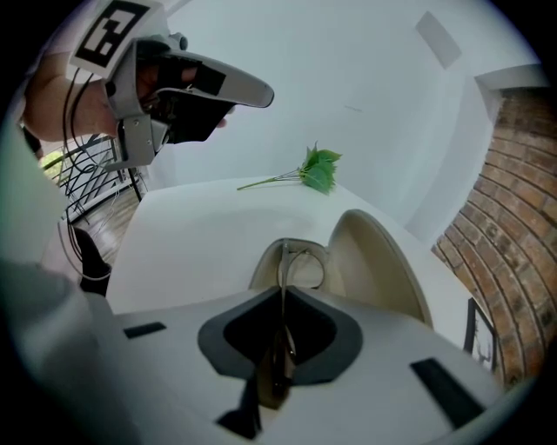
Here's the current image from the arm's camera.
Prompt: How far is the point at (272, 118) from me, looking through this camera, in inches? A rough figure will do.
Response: 22 inches

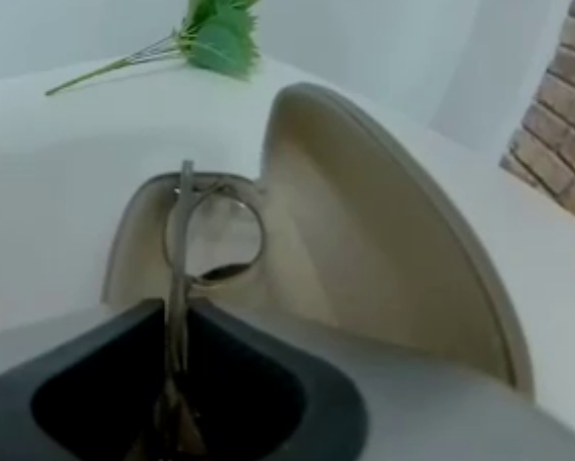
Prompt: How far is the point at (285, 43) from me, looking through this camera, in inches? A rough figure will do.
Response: 23 inches

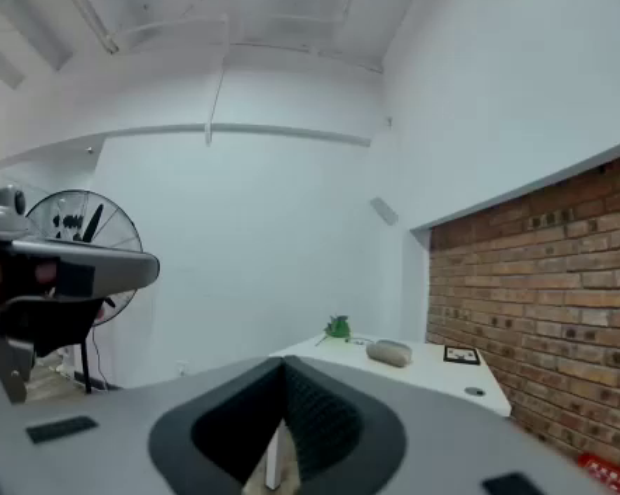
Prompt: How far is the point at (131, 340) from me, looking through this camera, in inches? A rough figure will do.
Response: 44 inches

